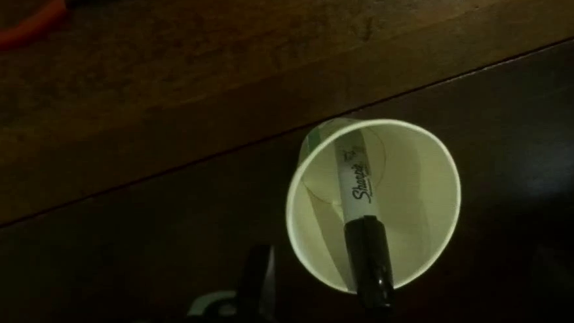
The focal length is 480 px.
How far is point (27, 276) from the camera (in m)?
0.343
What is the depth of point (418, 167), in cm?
27.6
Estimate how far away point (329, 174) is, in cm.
33.4
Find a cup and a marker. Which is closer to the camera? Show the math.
Cup: pixel (415, 182), depth ~ 28.2 cm
Marker: pixel (366, 241), depth ~ 24.7 cm
Comparison: 24.7 < 28.2
Answer: marker
